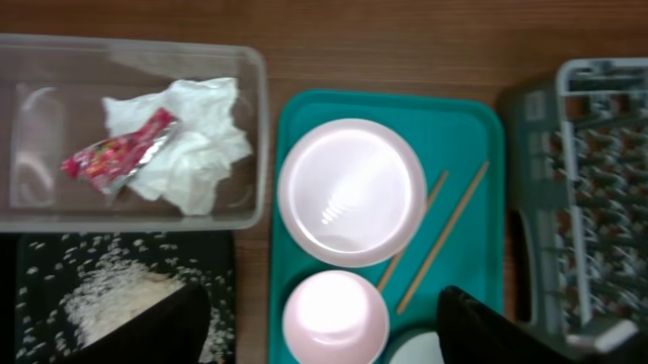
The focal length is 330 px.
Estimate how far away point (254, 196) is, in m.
0.422
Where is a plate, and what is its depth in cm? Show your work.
Location: (351, 190)
Edge pixels: (277, 193), (426, 193)
Apparent size = 426 - 277 = 149 px
Actual size ≈ 19.2 cm
Depth = focal length × actual size / apparent size = 330 × 19.2 / 149 = 42.5 cm
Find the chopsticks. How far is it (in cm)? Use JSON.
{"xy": [442, 236], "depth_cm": 44.1}
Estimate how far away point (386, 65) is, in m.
0.452
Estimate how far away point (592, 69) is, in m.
0.376
